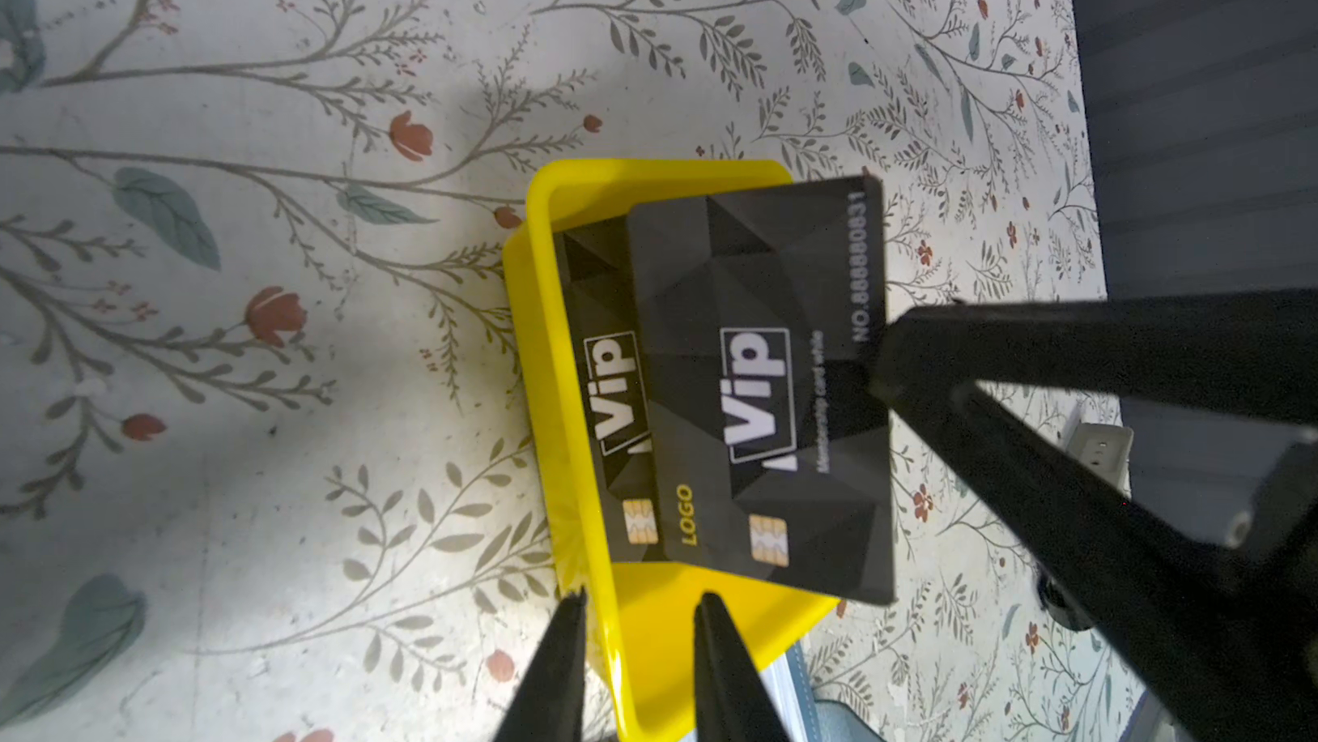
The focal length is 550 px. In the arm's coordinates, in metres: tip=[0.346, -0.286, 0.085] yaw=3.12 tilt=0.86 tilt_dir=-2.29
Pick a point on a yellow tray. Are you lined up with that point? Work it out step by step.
Yellow tray: at (645, 596)
Spot straight below the gripper: (488, 547)
Gap right in the picture ≈ 0.042 m
Gap up in the picture ≈ -0.015 m
Picture right, in the arm's axes = (cos(yaw), sin(yaw)) = (cos(3.12), sin(3.12)) = (-1.000, 0.022)
Picture up, in the arm's axes = (-sin(yaw), cos(yaw)) = (-0.022, -1.000)
Move = gap right × picture right + gap up × picture up = 0.042 × (-1.000, 0.022) + (-0.015) × (-0.022, -1.000) = (-0.042, 0.016) m
Goal = tip + move = (0.346, -0.286) + (-0.042, 0.016) = (0.304, -0.270) m
Length of the move = √((-0.042)² + 0.016²) = 0.045 m
Lined up (within 0.02 m)? 0.045 ≥ 0.02, so no
